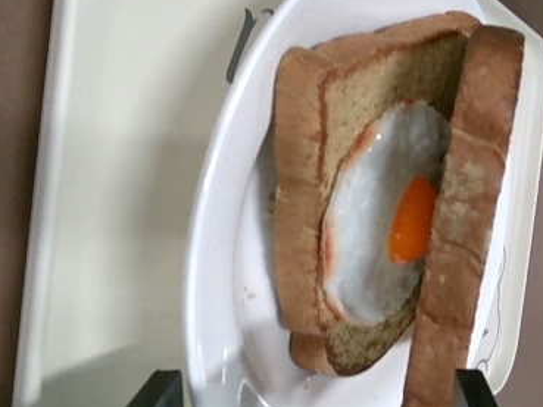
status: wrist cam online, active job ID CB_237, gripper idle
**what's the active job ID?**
The active job ID is CB_237.

**Work out whether the surface at <209, 96> or the surface at <515, 244> is the more distant one.**
surface at <515, 244>

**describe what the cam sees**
A fried egg between two slices of bread on a white plate, which sits on a pale tray, with dark gripper tips at the bottom edge.

**What's the depth of the fried egg at pixel <387, 206> in this frame, in millimetres? A rough figure will do.**
199

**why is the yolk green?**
The yolk isn't green, it's orange.

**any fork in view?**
No, no fork visible.

